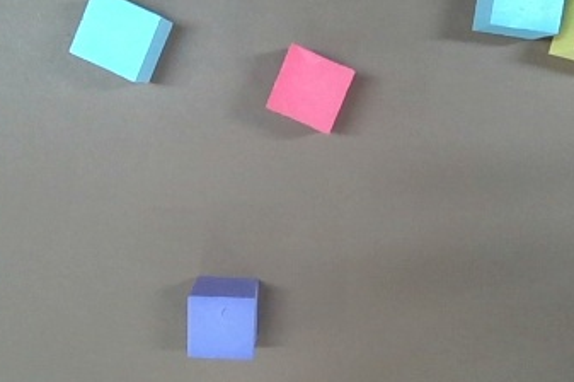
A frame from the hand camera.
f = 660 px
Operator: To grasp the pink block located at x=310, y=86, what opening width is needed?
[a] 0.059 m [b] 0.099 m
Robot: [a] 0.059 m
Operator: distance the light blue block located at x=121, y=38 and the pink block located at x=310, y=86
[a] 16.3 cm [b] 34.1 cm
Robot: [a] 16.3 cm
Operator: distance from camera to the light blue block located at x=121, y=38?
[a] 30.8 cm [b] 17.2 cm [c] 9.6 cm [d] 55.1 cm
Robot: [d] 55.1 cm
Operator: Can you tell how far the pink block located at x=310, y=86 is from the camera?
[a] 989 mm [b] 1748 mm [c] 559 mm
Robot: [c] 559 mm
